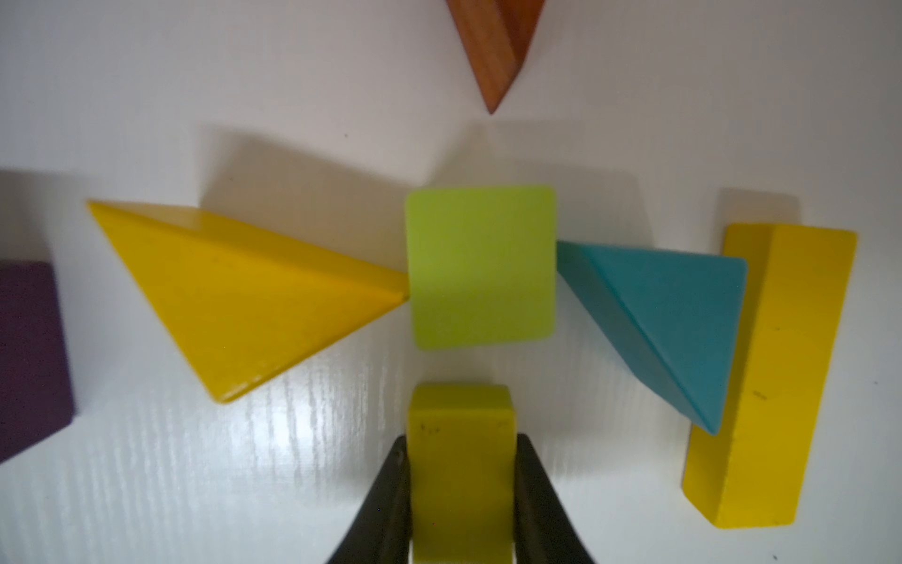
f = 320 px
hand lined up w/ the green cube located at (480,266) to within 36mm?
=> No.
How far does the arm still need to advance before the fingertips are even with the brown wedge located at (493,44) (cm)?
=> Approximately 2.8cm.
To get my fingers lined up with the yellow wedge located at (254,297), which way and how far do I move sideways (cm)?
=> 4.3cm to the left, more or less.
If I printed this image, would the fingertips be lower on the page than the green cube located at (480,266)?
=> Yes.
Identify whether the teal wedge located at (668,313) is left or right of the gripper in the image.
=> I'd say right.
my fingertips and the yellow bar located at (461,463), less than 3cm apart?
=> Yes.
